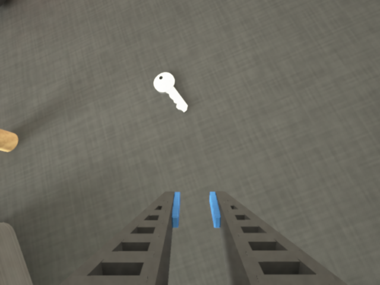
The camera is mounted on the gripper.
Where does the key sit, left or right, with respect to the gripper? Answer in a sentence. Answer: Relative to the gripper, the key is on the left.
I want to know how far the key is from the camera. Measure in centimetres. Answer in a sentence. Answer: The distance between the lens and the key is 20.8 centimetres.
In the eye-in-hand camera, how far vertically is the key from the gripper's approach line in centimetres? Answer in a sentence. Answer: On the wrist cam picture, the key is away from where the fingers aim, vertically, by 4.2 centimetres up.
